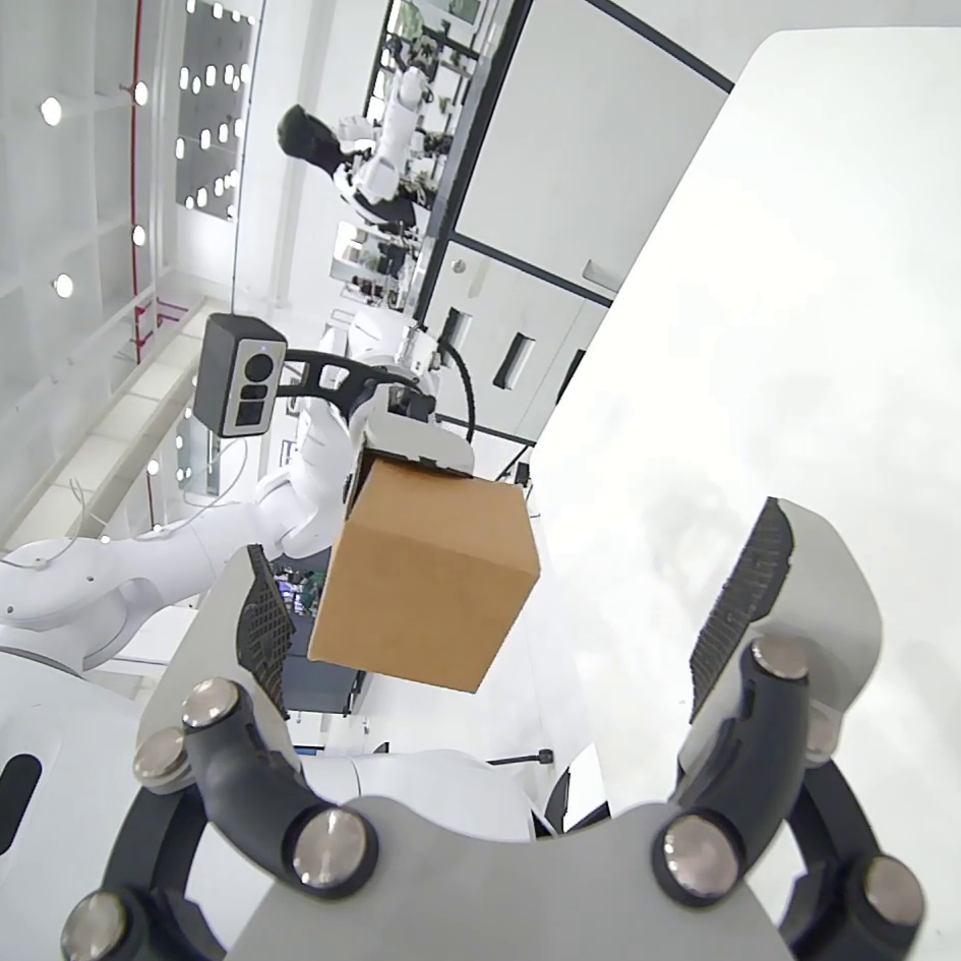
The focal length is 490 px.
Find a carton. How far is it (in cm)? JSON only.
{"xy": [425, 581], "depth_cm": 20.0}
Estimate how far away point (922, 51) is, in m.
0.306
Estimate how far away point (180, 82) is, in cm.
483.1
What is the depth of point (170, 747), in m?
0.070
